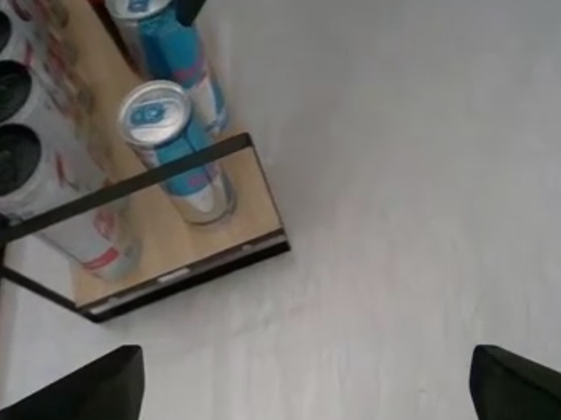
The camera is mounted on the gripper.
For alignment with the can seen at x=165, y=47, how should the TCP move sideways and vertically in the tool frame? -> Aligning the claw with the can seen at x=165, y=47 in the gripper frame takes 7.3 cm left and 8.2 cm up.
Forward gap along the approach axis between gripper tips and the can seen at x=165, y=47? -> To be level with the can seen at x=165, y=47, the gripper must still advance 29.4 cm.
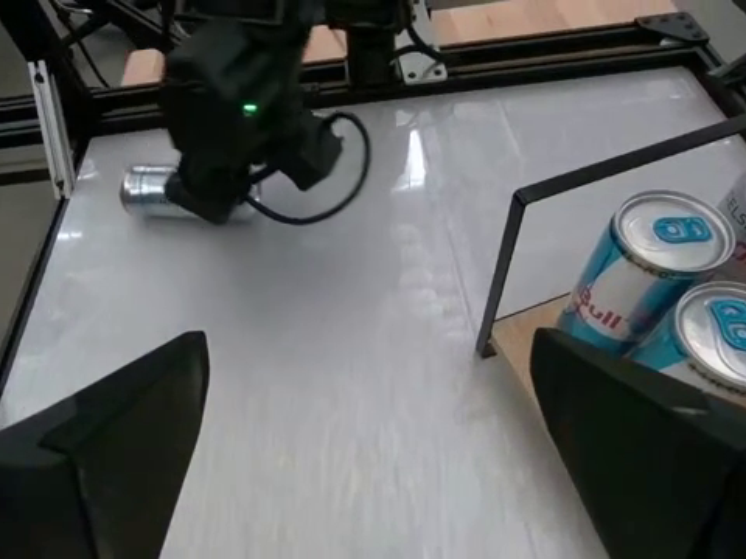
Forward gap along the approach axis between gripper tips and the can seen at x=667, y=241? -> To be level with the can seen at x=667, y=241, the gripper must still advance 13.5 cm.
